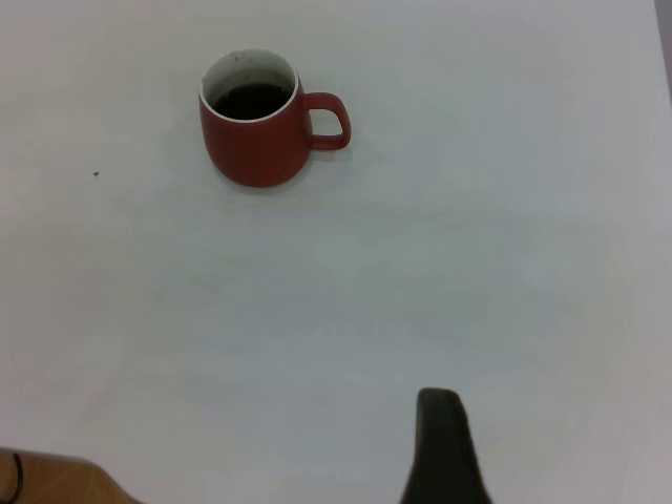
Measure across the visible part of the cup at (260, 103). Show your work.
Actual size: about 11.4 cm
Edge pixels: (231, 53), (300, 171)
Size in the image = sqrt((300 - 231)^2 + (171 - 53)^2) = 137 px
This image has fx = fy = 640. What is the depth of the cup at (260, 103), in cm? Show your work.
Depth = focal length * actual size / size in the image = 640 * 11.4 / 137 = 53.3 cm
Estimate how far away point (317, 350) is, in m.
0.50
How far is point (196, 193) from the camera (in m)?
0.57
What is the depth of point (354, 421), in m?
0.48
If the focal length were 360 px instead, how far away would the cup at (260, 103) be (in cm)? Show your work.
Depth = focal length * actual size / size in the image = 360 * 11.4 / 137 = 30.0 cm
